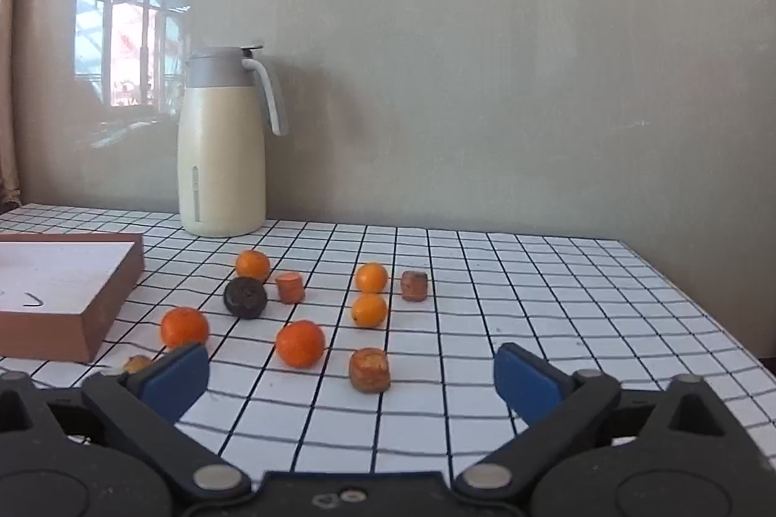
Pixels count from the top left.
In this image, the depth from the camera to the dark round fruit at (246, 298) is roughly 16.5 inches.
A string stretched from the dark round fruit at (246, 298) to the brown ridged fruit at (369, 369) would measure 6.1 inches.
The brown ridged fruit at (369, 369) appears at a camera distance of 12.6 inches.
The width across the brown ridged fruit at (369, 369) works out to 1.2 inches.
